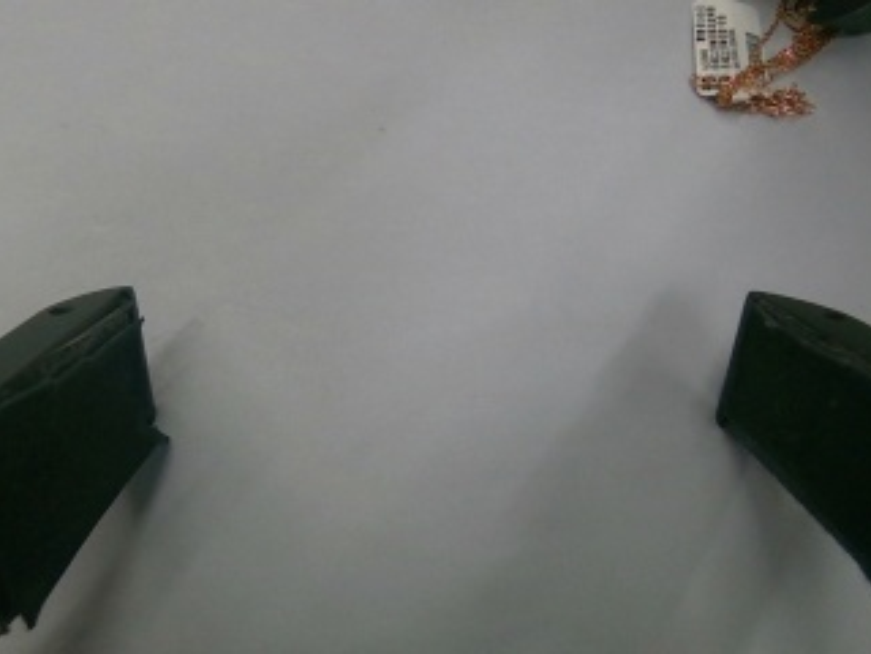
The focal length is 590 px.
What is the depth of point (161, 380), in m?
0.098
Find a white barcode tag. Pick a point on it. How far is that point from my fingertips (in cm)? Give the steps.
Where the fingertips would meet: pixel (450, 337), depth ≈ 11.2 cm
White barcode tag: pixel (722, 47), depth ≈ 12.9 cm
Forward = object depth − fingertip depth = 12.9 − 11.2 = 1.7 cm
Right of the fingertips ≈ 6.2 cm
Down from the fingertips ≈ -6.4 cm
Distance = √(forward² + right² + down²) = √(1.7² + 6.2² + (-6.4)²) = 9.1 cm
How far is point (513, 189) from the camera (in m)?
0.114
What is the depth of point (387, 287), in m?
0.105
